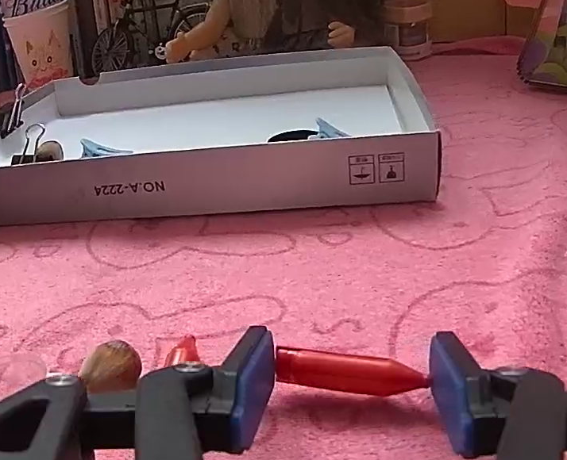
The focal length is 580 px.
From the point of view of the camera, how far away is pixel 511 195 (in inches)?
10.81

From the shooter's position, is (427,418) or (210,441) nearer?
(210,441)

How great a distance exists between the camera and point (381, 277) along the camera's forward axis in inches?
8.96

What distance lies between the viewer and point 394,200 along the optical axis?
0.28m

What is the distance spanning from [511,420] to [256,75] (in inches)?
16.89

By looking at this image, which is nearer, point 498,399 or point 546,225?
point 498,399

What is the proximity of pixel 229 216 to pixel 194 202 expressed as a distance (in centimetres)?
1.8

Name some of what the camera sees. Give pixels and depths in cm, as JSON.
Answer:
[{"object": "red cap", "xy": [350, 371], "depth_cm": 15.3}]

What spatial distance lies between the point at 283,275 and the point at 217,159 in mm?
70

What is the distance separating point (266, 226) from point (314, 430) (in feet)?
0.42

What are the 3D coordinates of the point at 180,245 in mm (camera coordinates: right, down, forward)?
(-47, 7, 267)

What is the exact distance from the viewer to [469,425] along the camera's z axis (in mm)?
93

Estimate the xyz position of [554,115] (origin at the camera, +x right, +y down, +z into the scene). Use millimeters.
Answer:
(189, -80, 379)

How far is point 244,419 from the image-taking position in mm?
101

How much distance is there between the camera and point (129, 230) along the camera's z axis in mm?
284

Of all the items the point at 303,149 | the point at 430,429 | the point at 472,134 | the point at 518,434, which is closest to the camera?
the point at 518,434

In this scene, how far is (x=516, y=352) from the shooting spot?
0.18 metres

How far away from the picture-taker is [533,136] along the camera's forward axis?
0.34 metres
